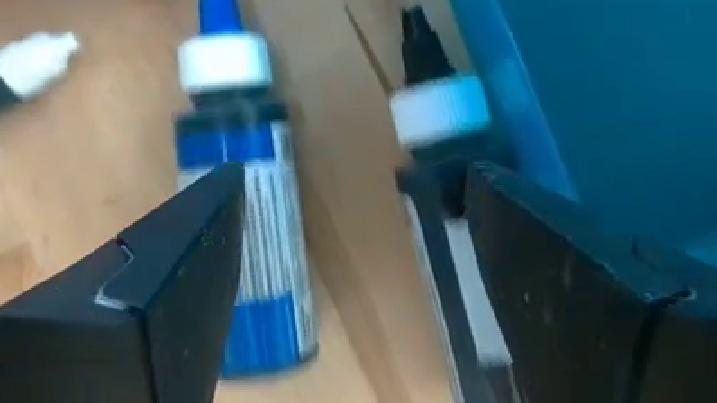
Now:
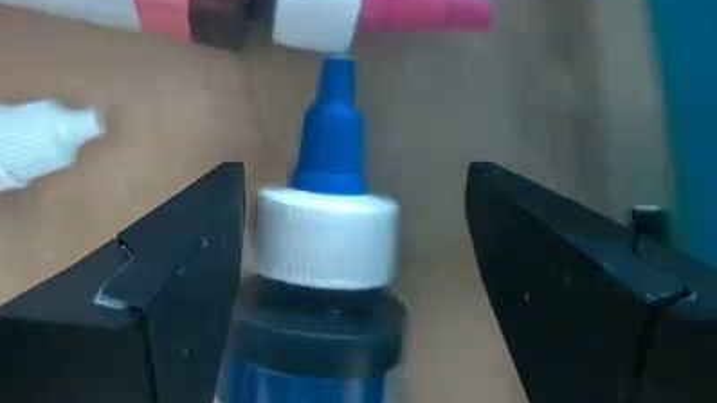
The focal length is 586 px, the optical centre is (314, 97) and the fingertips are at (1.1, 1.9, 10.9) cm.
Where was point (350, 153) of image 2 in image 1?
[230, 14]
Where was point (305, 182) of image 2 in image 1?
[204, 34]
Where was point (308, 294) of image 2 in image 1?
[220, 95]
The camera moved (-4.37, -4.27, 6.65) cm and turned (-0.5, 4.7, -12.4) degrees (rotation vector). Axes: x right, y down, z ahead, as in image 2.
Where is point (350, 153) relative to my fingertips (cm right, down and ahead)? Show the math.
Match in image 1: (230, 14)
Lens distortion: small
Corrected for the turn = (230, 14) rotated by (0.5, -4.7, 12.4) degrees = (201, -14)
Shift in y = -14 - 153 = -167 px
Pixels from centre = -14 - 97 = -111 px
Depth = (focal length * move down - pixels from centre * move ahead) / shift = (586 * (-4.27) - (-111) * 6.65) / (-167) = (-2502.22 - (-738.15)) / (-167) = -1764.07 / (-167) = 10.6 cm
Right of the camera = (x - centre x) * depth / focal length = (350 - 314) * 10.6 / 586 = 0.7 cm
Down from the camera = (y - centre y) * depth / focal length = (153 - 97) * 10.6 / 586 = 1.0 cm
From the fingertips = (right, down, depth) - fingertips = (0.7, 1.0, 10.6) - (1.1, 1.9, 10.9) = (-0.4, -0.9, -0.3) cm
If I closed now, would that point be between the fingertips? yes
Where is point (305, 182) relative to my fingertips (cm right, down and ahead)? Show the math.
Match in image 1: (204, 34)
Lens distortion: small
Corrected for the turn = (204, 34) rotated by (0.5, -4.7, 12.4) degrees = (171, 0)
Shift in y = 0 - 182 = -182 px
Pixels from centre = 0 - 97 = -97 px
Depth = (focal length * move down - pixels from centre * move ahead) / shift = (586 * (-4.27) - (-97) * 6.65) / (-182) = (-2502.22 - (-645.05)) / (-182) = -1857.17 / (-182) = 10.2 cm
Right of the camera = (x - centre x) * depth / focal length = (305 - 314) * 10.2 / 586 = -0.2 cm
Down from the camera = (y - centre y) * depth / focal length = (182 - 97) * 10.2 / 586 = 1.5 cm
From the fingertips = (right, down, depth) - fingertips = (-0.2, 1.5, 10.2) - (1.1, 1.9, 10.9) = (-1.3, -0.4, -0.7) cm
If I closed now, would that point be between the fingertips? yes
